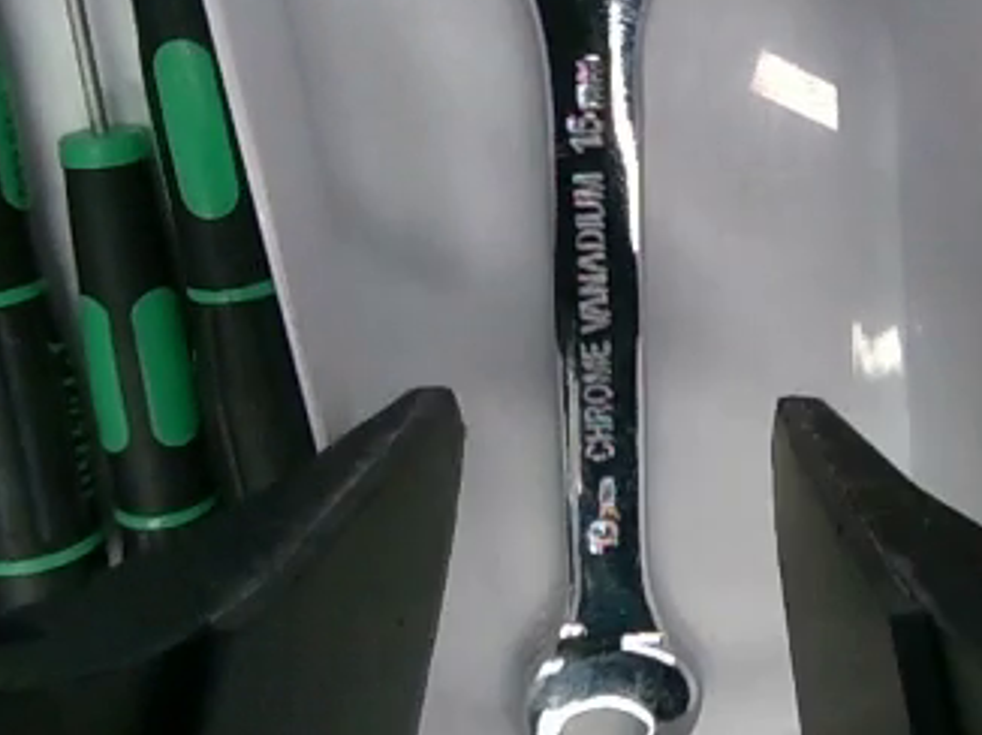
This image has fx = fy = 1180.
With respect to the gripper tips, the lateral displacement of the silver wrench at [594, 236] is 3 millimetres left.
